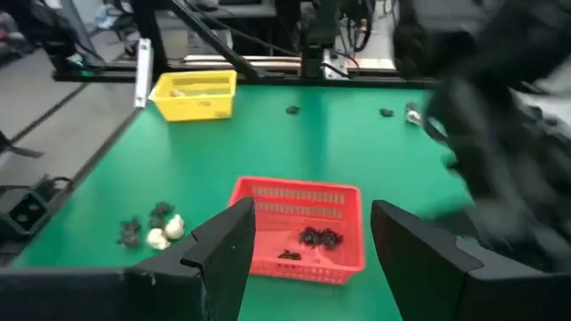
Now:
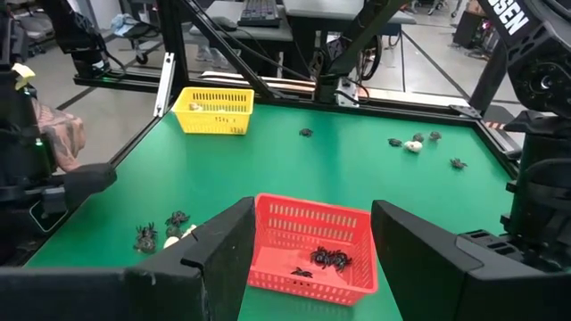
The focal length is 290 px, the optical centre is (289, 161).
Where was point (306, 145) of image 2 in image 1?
[293, 123]
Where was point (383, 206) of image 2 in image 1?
on the gripper
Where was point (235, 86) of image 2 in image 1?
[217, 68]
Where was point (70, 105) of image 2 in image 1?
[65, 104]
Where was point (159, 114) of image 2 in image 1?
[140, 104]
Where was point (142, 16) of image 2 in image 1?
[124, 5]
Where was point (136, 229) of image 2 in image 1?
[120, 224]
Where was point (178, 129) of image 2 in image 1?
[161, 118]
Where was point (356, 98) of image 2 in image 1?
[344, 70]
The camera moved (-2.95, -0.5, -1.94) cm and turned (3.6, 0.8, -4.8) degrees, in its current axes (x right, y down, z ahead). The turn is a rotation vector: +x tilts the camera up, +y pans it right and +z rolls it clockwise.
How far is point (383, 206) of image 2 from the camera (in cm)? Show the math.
Same point in image 1: it moves with the camera, so can't triangulate
Depth by eye ~ 9.6 cm
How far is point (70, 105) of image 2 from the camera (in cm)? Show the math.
Same point in image 1: (65, 104)
Lens distortion: small
Without the rotation = (65, 104) rotated by (-3.6, -0.8, 4.8) degrees = (66, 104)
Shift in x = 66 - 70 = -4 px, too small to triangulate
Depth by eye ~ 216.1 cm
